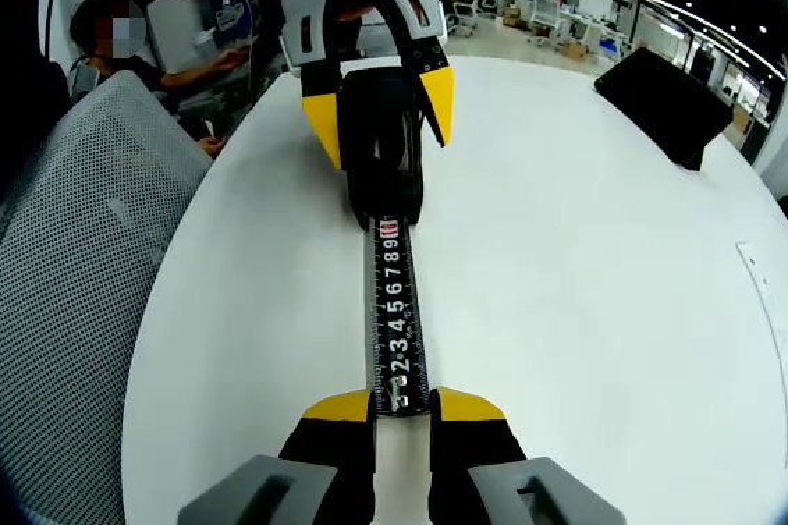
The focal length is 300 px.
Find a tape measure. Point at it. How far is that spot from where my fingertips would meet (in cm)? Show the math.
Where the fingertips would meet: at (412, 379), depth: about 12.5 cm
Tape measure: at (396, 330), depth: about 13.1 cm
Ahead = object depth - fingertip depth = 13.1 - 12.5 = 0.6 cm
Right of the fingertips: about -0.7 cm
Down from the fingertips: about -2.3 cm
Total distance = sqrt(ahead^2 + right^2 + down^2) = sqrt(0.6^2 + (-0.7)^2 + (-2.3)^2) = 2.5 cm
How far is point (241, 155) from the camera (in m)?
0.26
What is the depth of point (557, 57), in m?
2.71
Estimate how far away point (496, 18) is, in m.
3.25
